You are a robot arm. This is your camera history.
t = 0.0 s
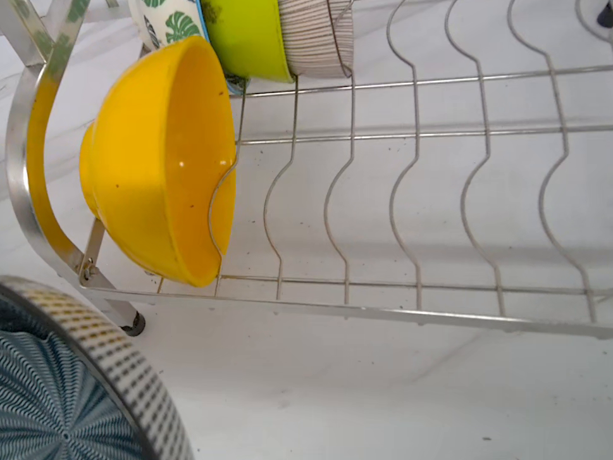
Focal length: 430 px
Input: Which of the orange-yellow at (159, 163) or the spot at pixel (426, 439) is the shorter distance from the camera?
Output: the orange-yellow at (159, 163)
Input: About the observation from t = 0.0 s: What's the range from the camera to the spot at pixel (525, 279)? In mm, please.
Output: 285 mm
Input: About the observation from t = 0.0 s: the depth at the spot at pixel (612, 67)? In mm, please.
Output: 352 mm
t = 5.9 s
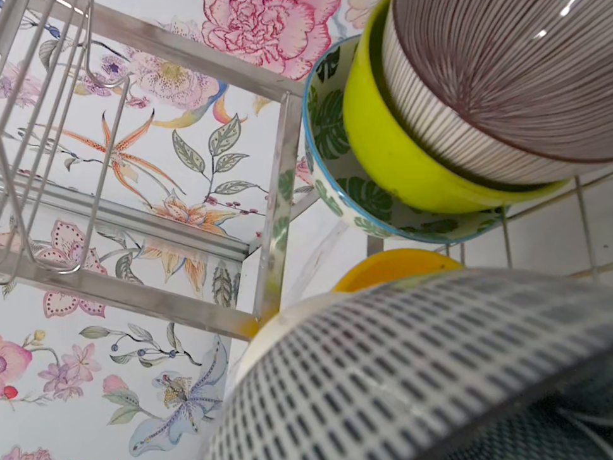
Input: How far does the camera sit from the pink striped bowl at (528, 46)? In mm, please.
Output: 246 mm
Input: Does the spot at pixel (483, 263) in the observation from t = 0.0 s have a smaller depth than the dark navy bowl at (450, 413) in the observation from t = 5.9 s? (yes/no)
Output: no
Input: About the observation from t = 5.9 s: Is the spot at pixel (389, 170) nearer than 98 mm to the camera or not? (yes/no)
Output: no
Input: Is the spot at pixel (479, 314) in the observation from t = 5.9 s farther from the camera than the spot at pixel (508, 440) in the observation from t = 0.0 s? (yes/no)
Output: no
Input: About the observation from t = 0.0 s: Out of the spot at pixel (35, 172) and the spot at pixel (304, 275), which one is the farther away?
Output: the spot at pixel (304, 275)
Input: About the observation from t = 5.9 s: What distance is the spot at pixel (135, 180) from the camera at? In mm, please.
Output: 660 mm
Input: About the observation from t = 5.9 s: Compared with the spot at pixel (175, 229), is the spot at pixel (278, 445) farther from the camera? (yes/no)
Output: no
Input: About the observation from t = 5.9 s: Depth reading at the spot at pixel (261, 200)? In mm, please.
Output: 696 mm
